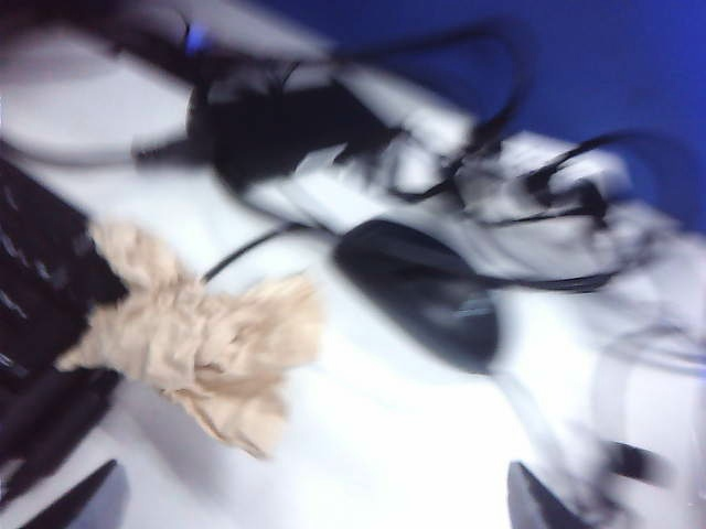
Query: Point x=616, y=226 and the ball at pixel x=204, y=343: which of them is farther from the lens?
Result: point x=616, y=226
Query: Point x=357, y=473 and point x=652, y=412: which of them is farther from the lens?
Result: point x=652, y=412
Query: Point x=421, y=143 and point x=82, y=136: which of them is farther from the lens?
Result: point x=421, y=143
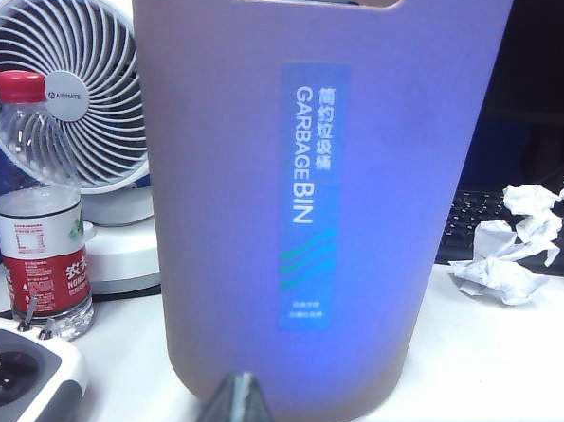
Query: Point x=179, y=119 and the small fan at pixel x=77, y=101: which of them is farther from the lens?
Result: the small fan at pixel x=77, y=101
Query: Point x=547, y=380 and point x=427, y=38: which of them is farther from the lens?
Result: point x=547, y=380
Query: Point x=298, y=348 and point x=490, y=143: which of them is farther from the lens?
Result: point x=490, y=143
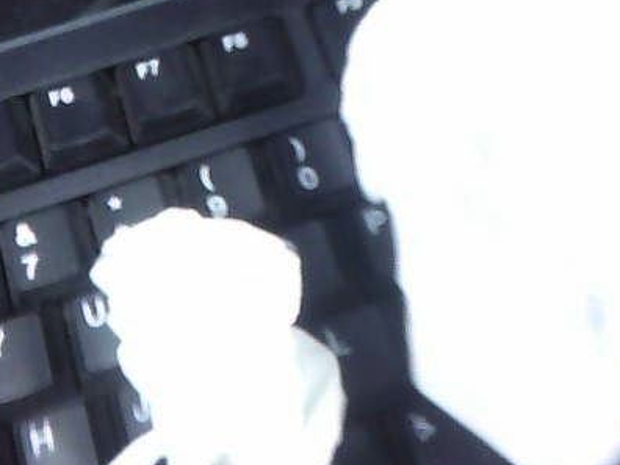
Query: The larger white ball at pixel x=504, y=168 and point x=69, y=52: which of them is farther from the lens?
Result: point x=69, y=52
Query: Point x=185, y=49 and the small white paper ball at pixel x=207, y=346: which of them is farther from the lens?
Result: point x=185, y=49
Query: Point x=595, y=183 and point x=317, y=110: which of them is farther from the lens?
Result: point x=317, y=110
